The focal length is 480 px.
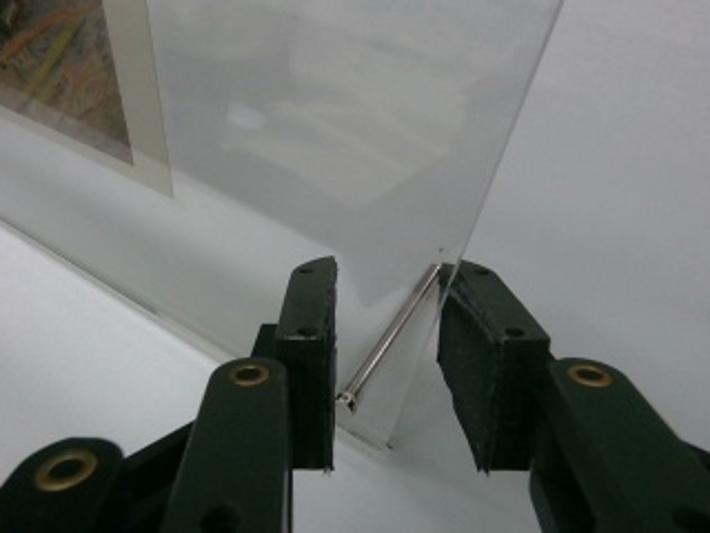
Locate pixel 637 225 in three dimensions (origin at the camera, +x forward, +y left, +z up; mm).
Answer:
(188, -110, 16)

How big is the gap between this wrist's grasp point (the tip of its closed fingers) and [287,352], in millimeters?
41

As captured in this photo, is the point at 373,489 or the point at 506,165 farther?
the point at 506,165

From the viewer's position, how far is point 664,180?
201 millimetres

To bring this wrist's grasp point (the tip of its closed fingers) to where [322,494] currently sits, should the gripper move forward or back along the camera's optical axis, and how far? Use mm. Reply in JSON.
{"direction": "forward", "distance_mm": 23}

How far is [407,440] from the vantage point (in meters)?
0.142

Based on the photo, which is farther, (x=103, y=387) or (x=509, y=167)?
(x=509, y=167)

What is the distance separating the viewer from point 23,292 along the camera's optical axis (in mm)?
170

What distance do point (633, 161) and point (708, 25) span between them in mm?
128

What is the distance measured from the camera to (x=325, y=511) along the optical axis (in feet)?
0.434

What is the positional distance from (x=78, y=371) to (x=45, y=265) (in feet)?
0.160

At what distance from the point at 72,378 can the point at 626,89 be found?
266mm

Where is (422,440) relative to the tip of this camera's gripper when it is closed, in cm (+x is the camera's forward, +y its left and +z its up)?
(3.1, -1.3, -4.5)

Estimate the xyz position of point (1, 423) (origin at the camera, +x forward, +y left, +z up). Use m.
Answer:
(0.144, 0.108, -0.048)

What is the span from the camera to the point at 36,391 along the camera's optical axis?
150 millimetres

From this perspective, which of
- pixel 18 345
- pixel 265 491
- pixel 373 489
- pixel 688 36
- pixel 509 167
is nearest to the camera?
pixel 265 491

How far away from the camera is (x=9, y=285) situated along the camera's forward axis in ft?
0.562

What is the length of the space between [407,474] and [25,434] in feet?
0.375

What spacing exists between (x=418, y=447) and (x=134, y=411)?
0.087 metres

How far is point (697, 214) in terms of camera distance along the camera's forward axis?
19.1 centimetres

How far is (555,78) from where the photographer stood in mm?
239

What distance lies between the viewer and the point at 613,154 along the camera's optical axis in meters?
0.210

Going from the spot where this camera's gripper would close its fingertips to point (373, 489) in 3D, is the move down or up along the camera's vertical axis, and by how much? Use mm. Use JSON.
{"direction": "down", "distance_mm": 56}

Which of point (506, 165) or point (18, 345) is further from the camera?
point (506, 165)

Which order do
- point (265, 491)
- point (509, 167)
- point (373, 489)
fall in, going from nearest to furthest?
point (265, 491) → point (373, 489) → point (509, 167)

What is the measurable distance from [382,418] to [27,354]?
0.118 meters

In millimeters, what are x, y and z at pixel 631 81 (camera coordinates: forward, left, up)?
(238, -136, 91)
